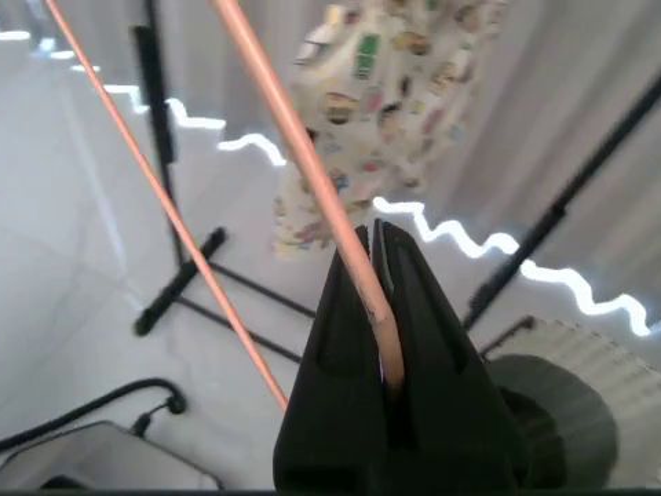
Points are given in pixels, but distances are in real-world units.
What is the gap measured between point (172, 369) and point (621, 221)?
52.12 inches

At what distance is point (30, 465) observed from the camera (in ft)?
2.446

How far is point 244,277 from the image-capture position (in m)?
1.314

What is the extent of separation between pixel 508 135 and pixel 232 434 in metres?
1.071

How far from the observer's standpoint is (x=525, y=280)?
1.484 m

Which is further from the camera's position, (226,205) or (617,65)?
(226,205)

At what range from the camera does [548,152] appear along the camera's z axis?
4.009 feet

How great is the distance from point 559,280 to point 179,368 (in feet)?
4.084

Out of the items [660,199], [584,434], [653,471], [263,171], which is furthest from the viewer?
[263,171]

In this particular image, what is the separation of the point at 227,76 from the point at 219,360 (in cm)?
92.4

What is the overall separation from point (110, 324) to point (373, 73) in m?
0.979

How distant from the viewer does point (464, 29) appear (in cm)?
60.0

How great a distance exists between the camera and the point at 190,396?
1088 mm

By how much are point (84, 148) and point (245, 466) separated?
44.91 inches

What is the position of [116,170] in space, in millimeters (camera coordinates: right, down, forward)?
(-700, -255, 1448)

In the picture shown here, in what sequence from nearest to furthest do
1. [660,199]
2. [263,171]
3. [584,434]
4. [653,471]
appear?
1. [653,471]
2. [584,434]
3. [660,199]
4. [263,171]

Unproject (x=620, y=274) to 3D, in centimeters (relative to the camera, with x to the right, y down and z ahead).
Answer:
(94.8, 8.8, 143.1)

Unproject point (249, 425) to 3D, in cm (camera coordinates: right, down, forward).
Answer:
(-19.6, 42.9, 107.7)

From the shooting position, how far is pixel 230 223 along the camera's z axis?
141.6cm

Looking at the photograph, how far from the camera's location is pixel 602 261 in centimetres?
142.0

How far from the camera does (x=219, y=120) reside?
162.4 cm

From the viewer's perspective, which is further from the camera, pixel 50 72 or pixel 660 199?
pixel 50 72
